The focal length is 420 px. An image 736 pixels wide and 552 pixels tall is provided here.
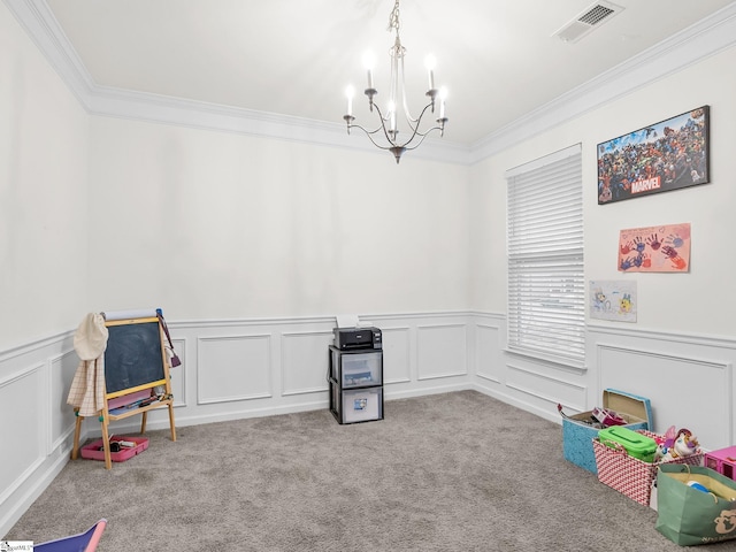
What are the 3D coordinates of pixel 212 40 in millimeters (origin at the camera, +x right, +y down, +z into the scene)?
(-1006, -1519, 2699)

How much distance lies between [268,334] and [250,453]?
3.71ft

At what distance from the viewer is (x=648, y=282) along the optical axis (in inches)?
115

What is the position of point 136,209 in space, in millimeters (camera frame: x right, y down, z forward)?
(-1938, -553, 3496)

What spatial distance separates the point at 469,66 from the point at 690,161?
1.57 m

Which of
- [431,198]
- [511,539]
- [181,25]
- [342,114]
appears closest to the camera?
[511,539]

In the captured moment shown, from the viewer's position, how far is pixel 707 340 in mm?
2539

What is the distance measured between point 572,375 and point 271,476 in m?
2.51

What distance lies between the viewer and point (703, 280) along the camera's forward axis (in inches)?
102

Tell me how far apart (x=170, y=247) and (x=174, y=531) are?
226cm

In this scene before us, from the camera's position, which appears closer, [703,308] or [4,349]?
[4,349]

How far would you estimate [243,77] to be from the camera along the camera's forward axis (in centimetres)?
318

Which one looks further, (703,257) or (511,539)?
(703,257)

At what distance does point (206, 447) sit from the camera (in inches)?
123

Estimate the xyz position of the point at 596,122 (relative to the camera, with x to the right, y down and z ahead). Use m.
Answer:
(1.80, -1.21, 3.29)

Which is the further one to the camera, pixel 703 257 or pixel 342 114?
pixel 342 114

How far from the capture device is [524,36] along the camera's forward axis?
2652 millimetres

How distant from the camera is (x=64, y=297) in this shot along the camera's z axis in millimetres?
2916

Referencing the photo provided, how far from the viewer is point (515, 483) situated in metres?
2.55

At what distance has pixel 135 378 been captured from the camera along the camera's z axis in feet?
10.1

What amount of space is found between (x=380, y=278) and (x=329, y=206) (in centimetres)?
91

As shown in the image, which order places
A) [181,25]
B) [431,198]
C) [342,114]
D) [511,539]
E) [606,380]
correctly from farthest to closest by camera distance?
[431,198]
[342,114]
[606,380]
[181,25]
[511,539]

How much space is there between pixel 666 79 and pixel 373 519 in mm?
3305
